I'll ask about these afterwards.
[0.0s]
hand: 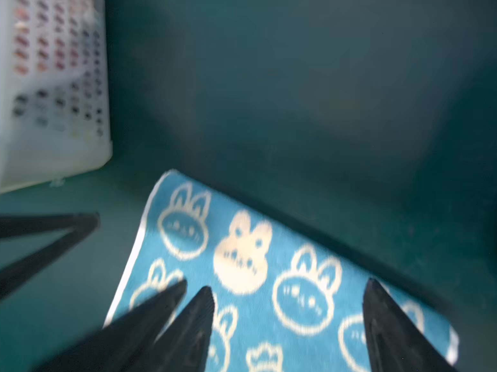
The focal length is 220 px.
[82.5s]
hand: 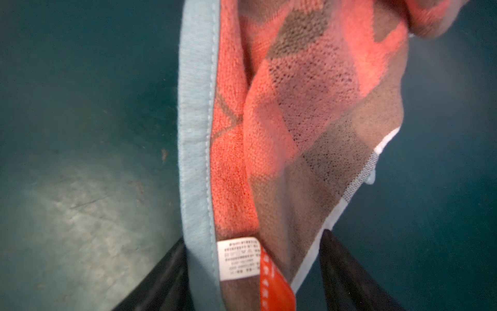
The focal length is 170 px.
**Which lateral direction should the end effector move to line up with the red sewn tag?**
right

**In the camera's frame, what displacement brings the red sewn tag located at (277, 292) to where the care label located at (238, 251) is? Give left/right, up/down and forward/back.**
left 17 millimeters, up 15 millimeters, forward 4 millimeters

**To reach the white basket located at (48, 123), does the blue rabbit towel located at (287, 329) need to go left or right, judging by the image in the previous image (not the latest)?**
left

